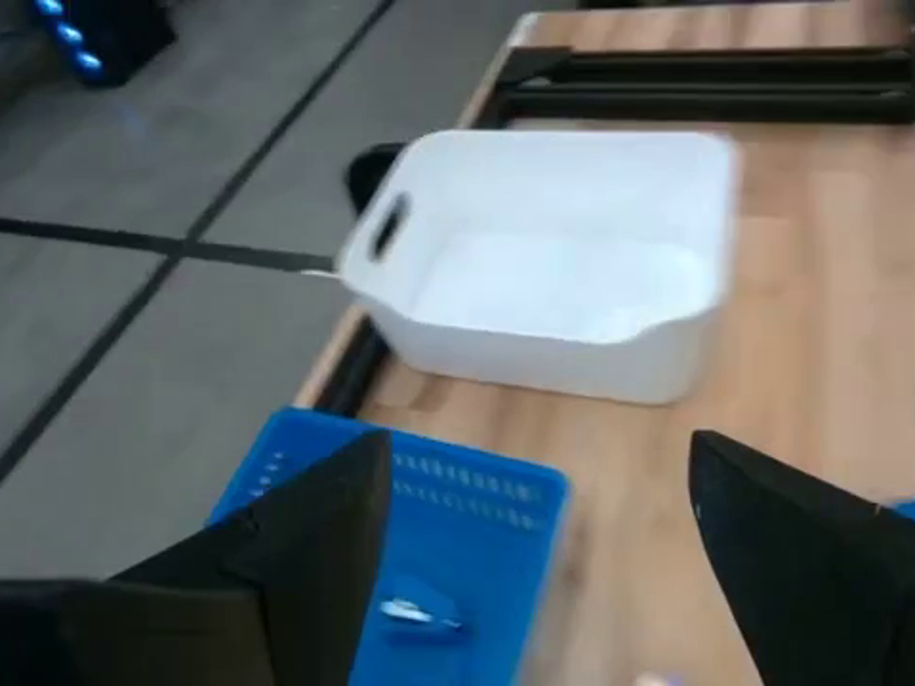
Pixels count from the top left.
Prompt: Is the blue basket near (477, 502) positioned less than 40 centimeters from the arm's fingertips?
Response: yes

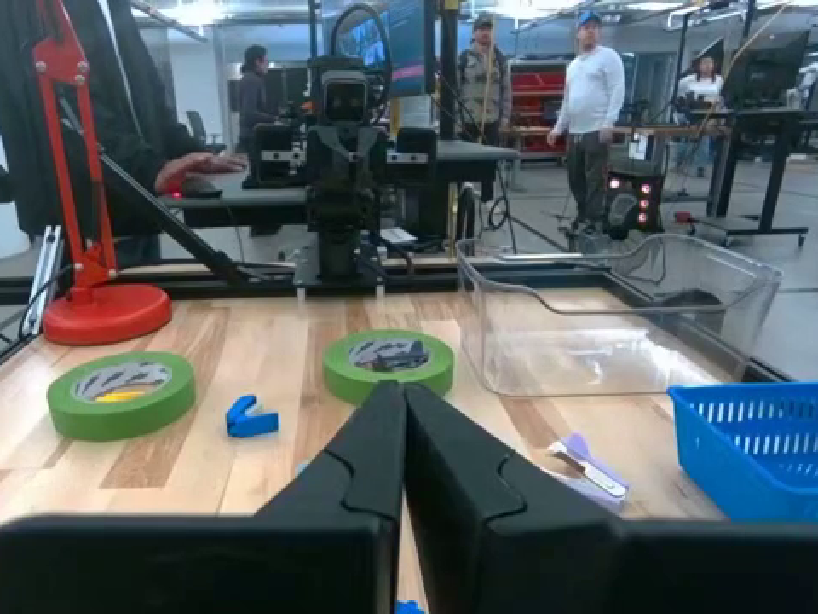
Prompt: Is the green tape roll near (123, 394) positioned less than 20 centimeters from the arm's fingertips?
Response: no

